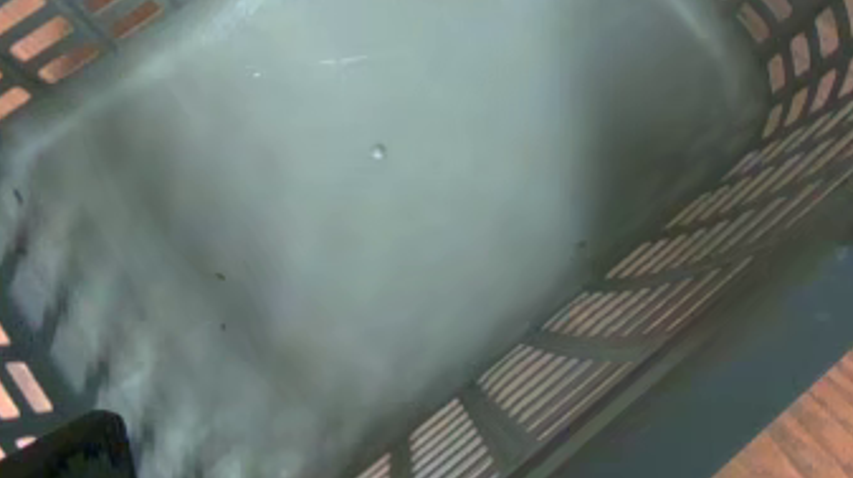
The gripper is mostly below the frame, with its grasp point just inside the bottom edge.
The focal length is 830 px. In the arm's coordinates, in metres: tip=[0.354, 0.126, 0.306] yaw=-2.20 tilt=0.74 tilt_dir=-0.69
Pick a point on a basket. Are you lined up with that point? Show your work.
Basket: pixel (299, 59)
Going straight down, the gripper lands at: (451, 424)
Error right in the picture ≈ -0.078 m
Error up in the picture ≈ 0.171 m
Picture right, in the arm's axes = (cos(yaw), sin(yaw)) = (cos(-2.20), sin(-2.20)) = (-0.589, -0.808)
Picture up, in the arm's axes = (-sin(yaw), cos(yaw)) = (0.808, -0.589)
Move = error right × picture right + error up × picture up = -0.078 × (-0.589, -0.808) + 0.171 × (0.808, -0.589) = (0.184, -0.038) m
Goal = tip + move = (0.354, 0.126) + (0.184, -0.038) = (0.538, 0.088) m
Length of the move = √(0.184² + (-0.038)²) = 0.188 m
Lined up (within 0.02 m)? 0.188 ≥ 0.02, so no
